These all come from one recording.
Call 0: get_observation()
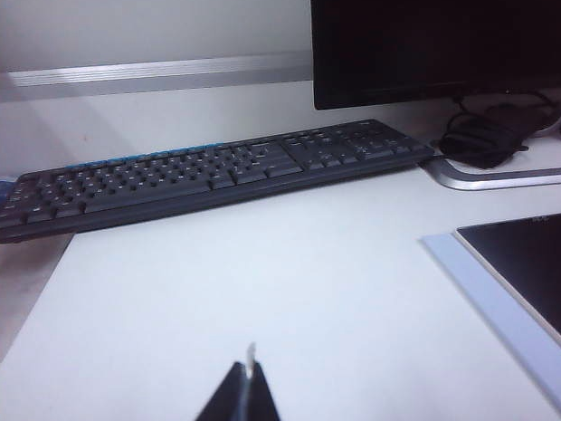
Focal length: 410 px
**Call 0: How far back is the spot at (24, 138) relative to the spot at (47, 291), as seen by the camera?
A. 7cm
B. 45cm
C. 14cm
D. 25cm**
D

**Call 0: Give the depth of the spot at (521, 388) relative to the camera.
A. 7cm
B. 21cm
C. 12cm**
B

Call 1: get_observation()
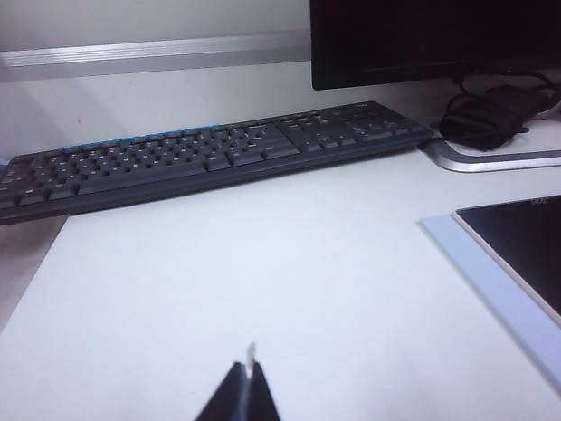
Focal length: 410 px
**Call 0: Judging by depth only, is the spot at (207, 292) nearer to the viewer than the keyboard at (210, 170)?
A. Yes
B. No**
A

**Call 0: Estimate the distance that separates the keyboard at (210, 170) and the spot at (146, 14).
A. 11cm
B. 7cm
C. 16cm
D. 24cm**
D

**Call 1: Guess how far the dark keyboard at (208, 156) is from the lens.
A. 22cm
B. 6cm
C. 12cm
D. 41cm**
D

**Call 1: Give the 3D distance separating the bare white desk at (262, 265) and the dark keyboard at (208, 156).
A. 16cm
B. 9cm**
A

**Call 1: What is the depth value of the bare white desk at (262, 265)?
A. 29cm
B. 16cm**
A

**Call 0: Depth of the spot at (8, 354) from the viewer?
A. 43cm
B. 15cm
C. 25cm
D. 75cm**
C

